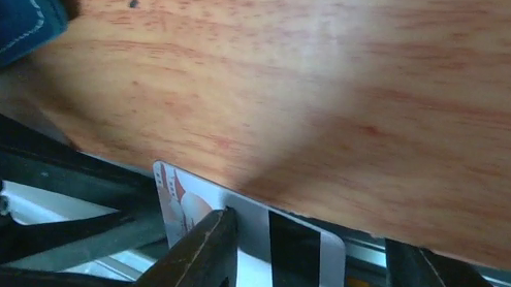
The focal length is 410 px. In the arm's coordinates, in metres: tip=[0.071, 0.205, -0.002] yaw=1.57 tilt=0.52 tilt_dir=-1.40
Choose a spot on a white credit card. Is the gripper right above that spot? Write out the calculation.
White credit card: pixel (289, 281)
Where the gripper would land: (311, 230)
Offset right in the picture ≈ -0.002 m
Offset up in the picture ≈ -0.013 m
Picture right, in the arm's axes = (cos(yaw), sin(yaw)) = (cos(1.57), sin(1.57)) = (0.001, 1.000)
Picture up, in the arm's axes = (-sin(yaw), cos(yaw)) = (-1.000, 0.001)
Move = offset right × picture right + offset up × picture up = -0.002 × (0.001, 1.000) + (-0.013) × (-1.000, 0.001) = (0.013, -0.002) m
New position = tip + move = (0.071, 0.205) + (0.013, -0.002) = (0.084, 0.203) m
Length of the move = √(0.013² + (-0.002)²) = 0.013 m
Lined up (within 0.02 m)? 0.013 < 0.02, so yes
